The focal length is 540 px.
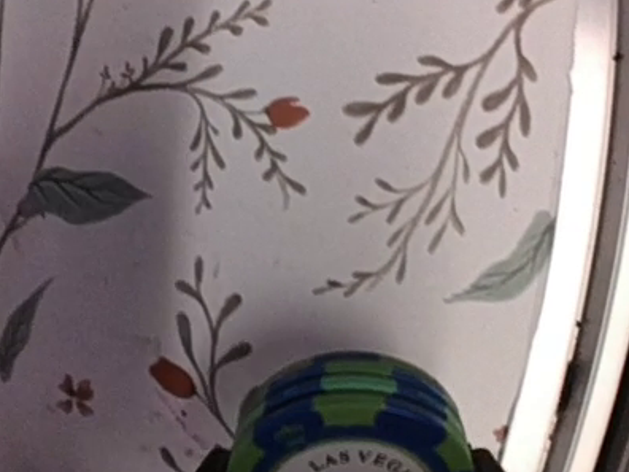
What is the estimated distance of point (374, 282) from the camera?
10.8 centimetres

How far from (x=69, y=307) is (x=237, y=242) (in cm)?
4.2

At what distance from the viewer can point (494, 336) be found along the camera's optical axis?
0.109m

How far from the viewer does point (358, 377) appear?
0.079 meters

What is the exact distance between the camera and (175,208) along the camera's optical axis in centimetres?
10.6

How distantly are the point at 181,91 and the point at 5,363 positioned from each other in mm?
77

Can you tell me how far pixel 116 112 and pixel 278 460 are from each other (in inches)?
2.87

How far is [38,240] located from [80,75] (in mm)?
37

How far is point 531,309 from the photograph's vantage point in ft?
0.355

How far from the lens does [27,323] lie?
112 mm

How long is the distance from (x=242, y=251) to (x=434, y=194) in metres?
0.040

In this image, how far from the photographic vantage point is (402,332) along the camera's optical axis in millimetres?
110

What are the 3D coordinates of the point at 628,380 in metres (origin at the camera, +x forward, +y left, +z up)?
(0.121, -0.080, -0.039)

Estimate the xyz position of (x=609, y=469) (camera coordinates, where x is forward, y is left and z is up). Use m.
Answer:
(0.124, -0.079, -0.066)

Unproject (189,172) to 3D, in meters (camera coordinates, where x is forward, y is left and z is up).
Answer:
(0.105, 0.025, 0.012)

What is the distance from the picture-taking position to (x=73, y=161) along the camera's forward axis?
0.105 m

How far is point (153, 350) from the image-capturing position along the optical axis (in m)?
0.112

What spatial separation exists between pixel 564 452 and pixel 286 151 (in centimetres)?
10.0
